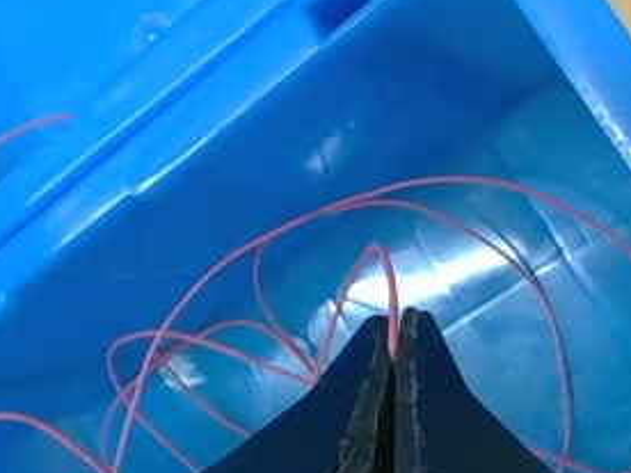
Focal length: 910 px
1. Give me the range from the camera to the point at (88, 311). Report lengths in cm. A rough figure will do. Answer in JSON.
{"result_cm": 23}
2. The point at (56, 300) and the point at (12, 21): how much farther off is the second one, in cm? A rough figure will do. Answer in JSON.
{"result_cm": 12}
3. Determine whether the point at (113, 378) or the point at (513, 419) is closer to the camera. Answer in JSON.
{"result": "point at (513, 419)"}
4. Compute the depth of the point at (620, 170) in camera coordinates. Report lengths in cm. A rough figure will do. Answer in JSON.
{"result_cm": 24}
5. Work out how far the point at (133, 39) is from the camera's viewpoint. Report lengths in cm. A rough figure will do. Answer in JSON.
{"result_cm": 31}
